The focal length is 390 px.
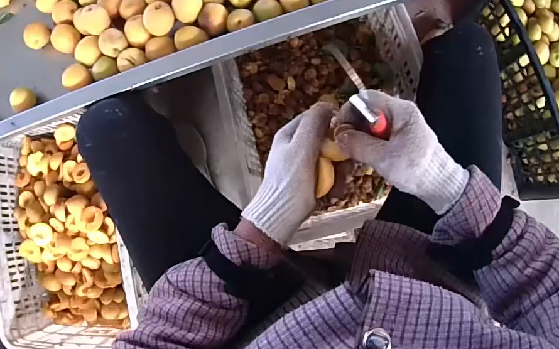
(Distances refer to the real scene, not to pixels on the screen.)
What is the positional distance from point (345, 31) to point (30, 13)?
0.65 metres

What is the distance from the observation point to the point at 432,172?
0.35 metres

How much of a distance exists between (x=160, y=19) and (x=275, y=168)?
254 millimetres

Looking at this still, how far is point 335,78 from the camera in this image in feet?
2.58

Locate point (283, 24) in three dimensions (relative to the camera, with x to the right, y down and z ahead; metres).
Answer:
(0.010, -0.176, 0.439)

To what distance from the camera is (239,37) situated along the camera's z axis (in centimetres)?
44.4

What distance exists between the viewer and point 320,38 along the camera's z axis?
811 millimetres

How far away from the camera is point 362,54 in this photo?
31.29 inches

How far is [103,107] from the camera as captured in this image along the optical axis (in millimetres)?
434

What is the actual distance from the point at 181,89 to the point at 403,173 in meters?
0.67

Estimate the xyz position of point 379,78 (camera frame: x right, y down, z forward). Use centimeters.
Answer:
(21.6, -19.0, 77.3)

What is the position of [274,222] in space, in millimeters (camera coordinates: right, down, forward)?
(-3, 47, 377)

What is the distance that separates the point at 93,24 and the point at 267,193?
0.34 m

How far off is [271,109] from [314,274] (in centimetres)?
44.9

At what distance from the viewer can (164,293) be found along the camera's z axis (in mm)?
384

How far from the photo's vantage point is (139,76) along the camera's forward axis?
0.45 meters

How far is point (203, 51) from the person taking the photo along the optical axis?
17.63 inches
